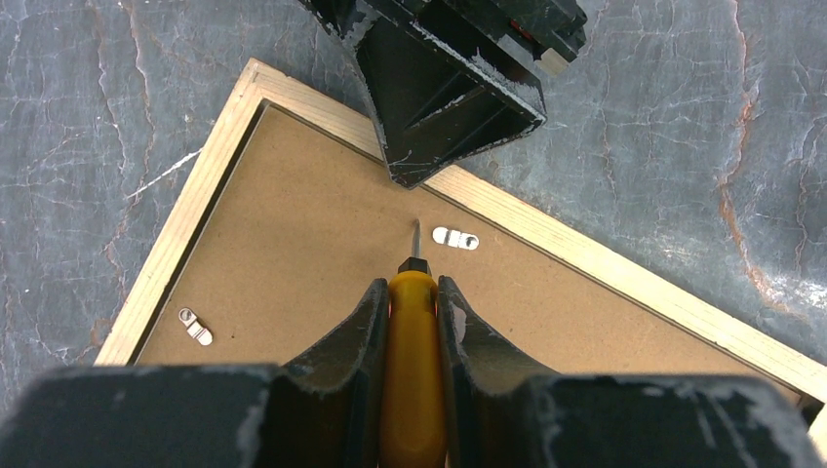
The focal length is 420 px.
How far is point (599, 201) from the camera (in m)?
0.22
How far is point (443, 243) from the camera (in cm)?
21.3
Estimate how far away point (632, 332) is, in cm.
21.2
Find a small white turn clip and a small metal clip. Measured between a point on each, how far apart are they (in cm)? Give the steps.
Small white turn clip: at (449, 238), depth: about 21.2 cm
Small metal clip: at (196, 331), depth: about 21.5 cm
Gap across the image: about 13.8 cm
Depth gap = 21.5 - 21.2 = 0.3 cm
Straight-line distance = sqrt(gap across the image^2 + depth gap^2) = sqrt(13.8^2 + 0.3^2) = 13.8 cm
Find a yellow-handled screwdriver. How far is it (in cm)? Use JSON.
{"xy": [412, 419], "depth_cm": 9.0}
